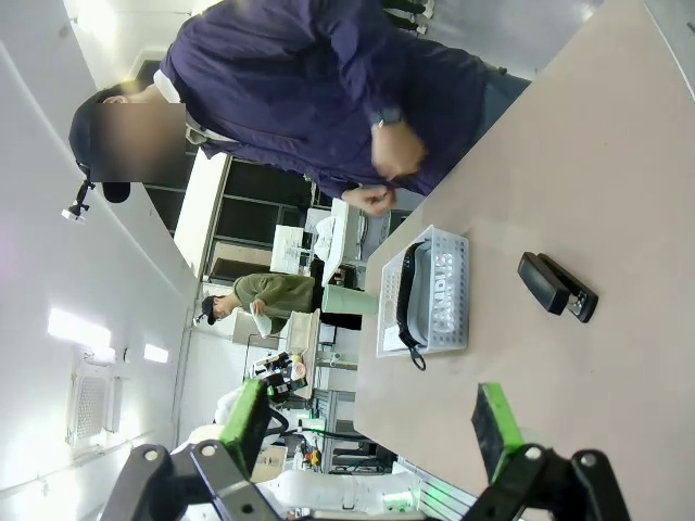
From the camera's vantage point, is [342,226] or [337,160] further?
[342,226]

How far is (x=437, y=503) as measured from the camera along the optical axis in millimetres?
832

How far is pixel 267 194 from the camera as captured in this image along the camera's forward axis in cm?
578.1

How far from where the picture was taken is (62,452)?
6.574ft

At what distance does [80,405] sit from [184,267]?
268.0 cm

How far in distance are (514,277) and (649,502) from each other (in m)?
0.351

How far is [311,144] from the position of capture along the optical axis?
77.7 cm

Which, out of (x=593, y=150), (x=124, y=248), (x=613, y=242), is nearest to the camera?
(x=613, y=242)

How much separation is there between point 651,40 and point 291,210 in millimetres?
5730

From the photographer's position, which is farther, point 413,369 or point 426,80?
point 413,369

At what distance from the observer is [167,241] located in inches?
159.15

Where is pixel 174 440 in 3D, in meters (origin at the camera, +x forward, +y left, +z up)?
(4.697, 2.389, -2.351)

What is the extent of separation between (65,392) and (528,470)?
2.965 metres

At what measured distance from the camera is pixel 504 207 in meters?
0.562

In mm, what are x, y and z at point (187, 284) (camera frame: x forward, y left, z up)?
(5008, 2167, -210)

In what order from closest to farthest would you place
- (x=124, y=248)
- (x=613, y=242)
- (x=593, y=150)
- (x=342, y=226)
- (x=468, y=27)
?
(x=613, y=242) → (x=593, y=150) → (x=342, y=226) → (x=468, y=27) → (x=124, y=248)

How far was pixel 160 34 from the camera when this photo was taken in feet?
10.048

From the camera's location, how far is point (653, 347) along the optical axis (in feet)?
0.880

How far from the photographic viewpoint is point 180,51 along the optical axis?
0.631 metres

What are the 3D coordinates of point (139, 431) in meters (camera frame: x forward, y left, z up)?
(3.485, 2.189, -1.704)

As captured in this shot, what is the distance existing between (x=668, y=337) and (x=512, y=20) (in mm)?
2435

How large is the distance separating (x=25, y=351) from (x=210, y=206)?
402.6 cm

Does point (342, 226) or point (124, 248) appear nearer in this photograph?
point (342, 226)
